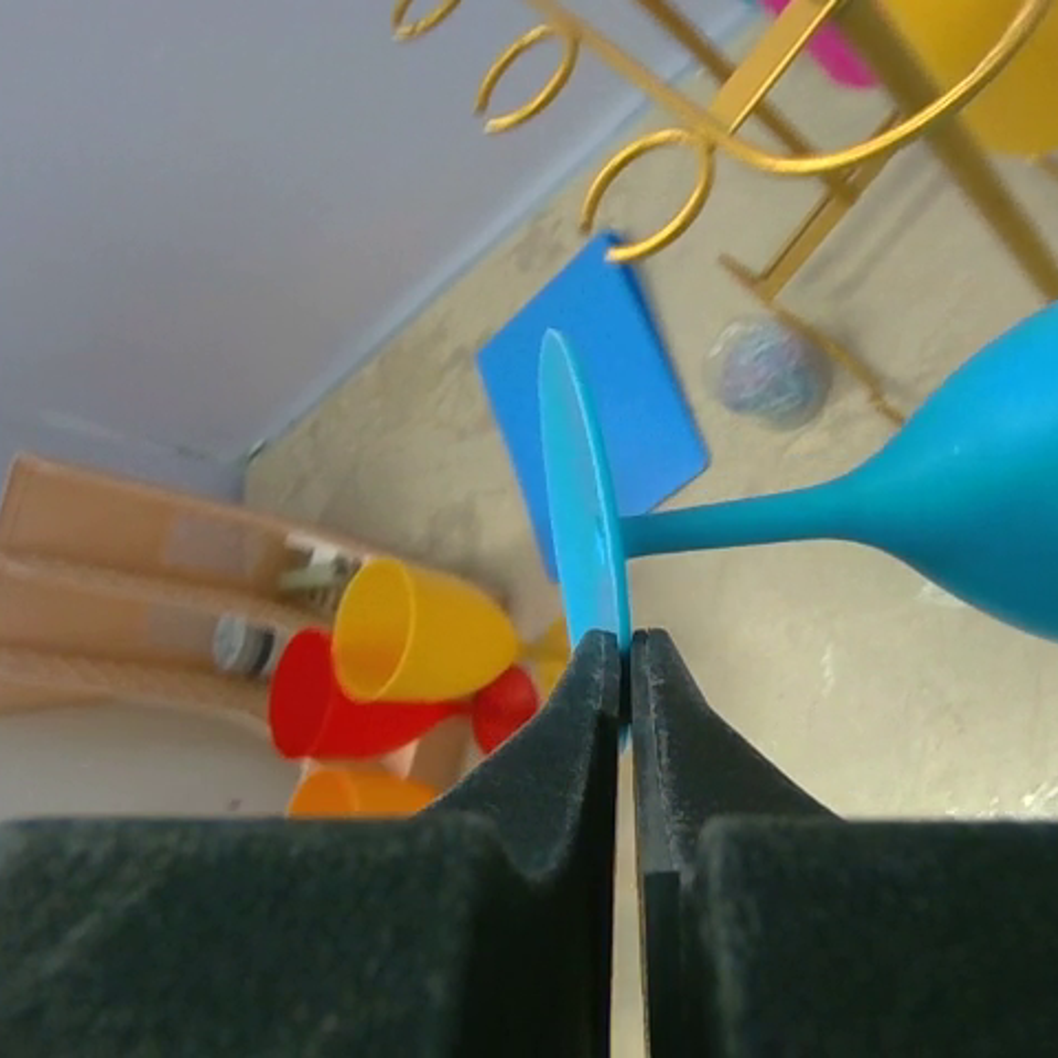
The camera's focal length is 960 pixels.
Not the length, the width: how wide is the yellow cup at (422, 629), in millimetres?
76 millimetres
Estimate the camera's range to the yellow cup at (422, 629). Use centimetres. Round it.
54 centimetres
